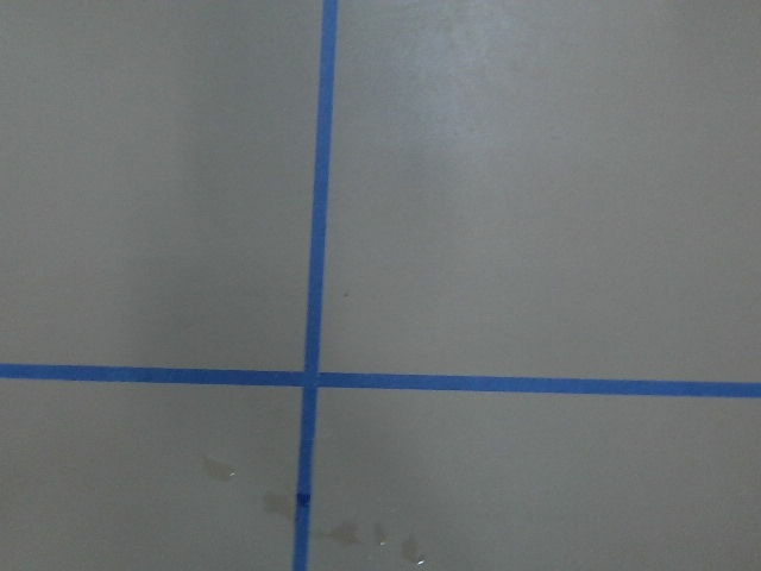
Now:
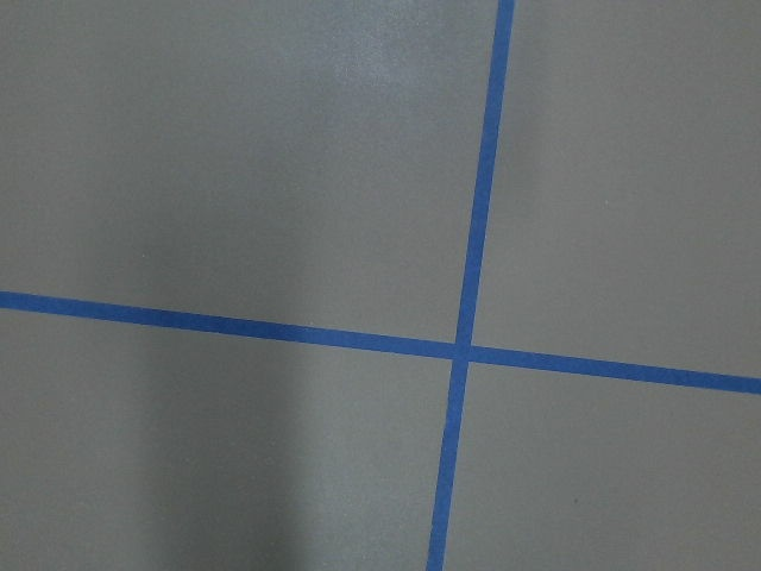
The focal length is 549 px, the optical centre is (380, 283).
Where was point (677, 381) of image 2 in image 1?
out of view
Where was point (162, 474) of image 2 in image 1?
[655, 525]
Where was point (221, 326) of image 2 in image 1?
[694, 387]
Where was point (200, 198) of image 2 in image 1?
[664, 275]
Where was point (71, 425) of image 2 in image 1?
[572, 488]
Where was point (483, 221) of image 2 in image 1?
out of view
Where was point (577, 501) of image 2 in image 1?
out of view
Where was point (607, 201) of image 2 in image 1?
out of view
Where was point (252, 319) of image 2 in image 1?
[721, 378]
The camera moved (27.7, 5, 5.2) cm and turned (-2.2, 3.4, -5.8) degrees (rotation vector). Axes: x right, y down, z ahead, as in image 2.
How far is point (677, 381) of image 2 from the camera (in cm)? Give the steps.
In image 1: out of view, so can't triangulate
Depth by eye ≈ 34.5 cm
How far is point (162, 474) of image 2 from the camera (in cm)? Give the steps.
In image 1: (655, 525)
Lens distortion: small
Corrected for the turn = (655, 525) rotated by (2.2, -3.4, 5.8) degrees = (588, 518)
Shift in x = 588 - 162 = 426 px
Pixels from centre = 588 - 380 = 208 px
Depth = (focal length * move right - pixels from centre * move ahead) / shift = (549 * 27.7 - 208 * 5.2) / 426 = (15207.3 - 1081.6) / 426 = 14125.7 / 426 = 33.2 cm
